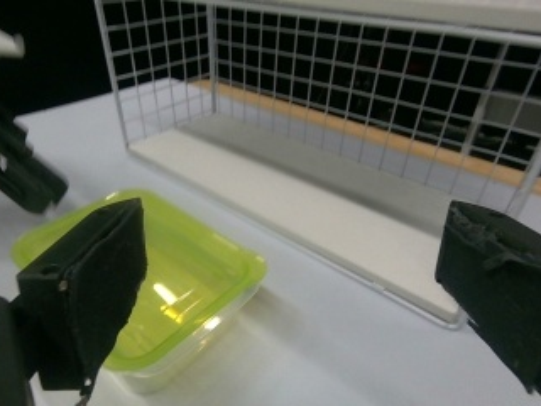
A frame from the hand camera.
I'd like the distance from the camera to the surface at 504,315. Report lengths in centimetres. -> 7.5 centimetres
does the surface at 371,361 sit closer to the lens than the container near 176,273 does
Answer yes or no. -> yes
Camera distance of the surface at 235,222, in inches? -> 14.0 inches
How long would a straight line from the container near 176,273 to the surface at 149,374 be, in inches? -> 4.5 inches
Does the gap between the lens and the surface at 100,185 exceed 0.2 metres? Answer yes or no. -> yes
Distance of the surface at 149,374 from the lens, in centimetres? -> 18.7 centimetres
